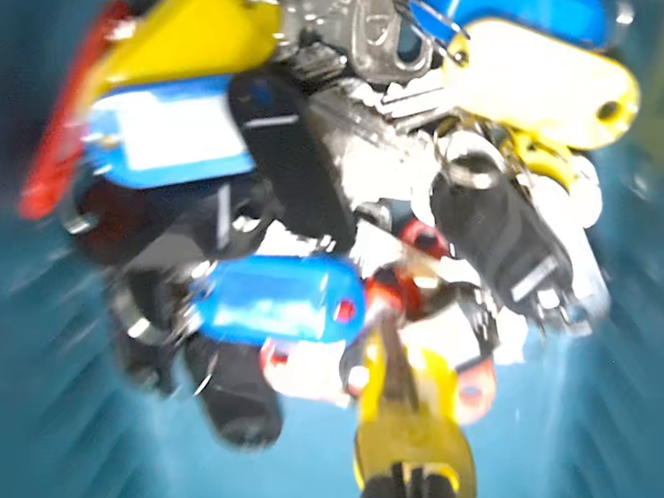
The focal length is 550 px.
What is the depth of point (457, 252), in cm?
14.0
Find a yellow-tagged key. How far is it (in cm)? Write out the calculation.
Position in the image: (516, 75)
Opposite edges: (447, 52), (632, 120)
Size in the image = √((632 - 447)² + (120 - 52)²) = 197 px
True size ≈ 4.7 cm
Depth = focal length × true size / size in the image = 550 × 4.7 / 197 = 13.1 cm
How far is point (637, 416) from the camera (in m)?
0.14
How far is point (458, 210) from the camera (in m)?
0.14
